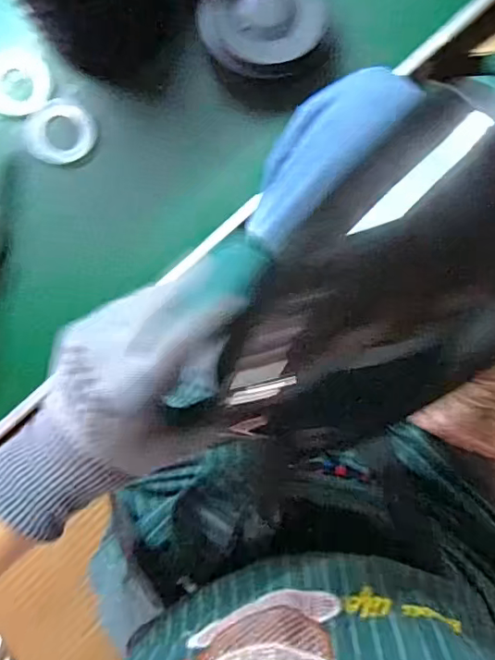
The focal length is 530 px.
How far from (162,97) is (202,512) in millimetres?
372

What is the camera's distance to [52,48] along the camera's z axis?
482mm

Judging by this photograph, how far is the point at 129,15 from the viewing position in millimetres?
453

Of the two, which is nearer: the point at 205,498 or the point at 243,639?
the point at 243,639

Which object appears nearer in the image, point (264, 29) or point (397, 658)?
point (397, 658)

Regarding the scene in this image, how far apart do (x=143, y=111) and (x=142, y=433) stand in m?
0.348

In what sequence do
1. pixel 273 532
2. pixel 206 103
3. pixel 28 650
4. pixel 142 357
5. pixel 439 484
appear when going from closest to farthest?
1. pixel 142 357
2. pixel 273 532
3. pixel 439 484
4. pixel 206 103
5. pixel 28 650

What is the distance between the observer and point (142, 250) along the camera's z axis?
53.5 centimetres

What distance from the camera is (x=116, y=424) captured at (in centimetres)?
27.7

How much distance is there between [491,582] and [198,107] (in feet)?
1.580

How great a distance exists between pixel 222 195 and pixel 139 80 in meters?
0.136

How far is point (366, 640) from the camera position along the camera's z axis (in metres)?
0.299

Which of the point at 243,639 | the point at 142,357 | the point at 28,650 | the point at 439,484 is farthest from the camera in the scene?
the point at 28,650

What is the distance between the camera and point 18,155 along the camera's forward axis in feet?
1.651

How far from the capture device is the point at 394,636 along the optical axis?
29.7 centimetres

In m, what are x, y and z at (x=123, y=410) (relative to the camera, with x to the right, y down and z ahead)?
(-0.059, 0.036, 0.272)

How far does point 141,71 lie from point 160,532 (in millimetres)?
405

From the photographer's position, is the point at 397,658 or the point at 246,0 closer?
the point at 397,658

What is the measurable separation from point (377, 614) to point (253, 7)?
0.479 metres

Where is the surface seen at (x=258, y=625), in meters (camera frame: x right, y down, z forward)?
(0.008, 0.153, 0.311)

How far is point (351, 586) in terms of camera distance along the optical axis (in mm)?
335

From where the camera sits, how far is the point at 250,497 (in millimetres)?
393

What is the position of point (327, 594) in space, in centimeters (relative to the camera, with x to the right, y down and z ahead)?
(4.8, 14.8, 33.0)
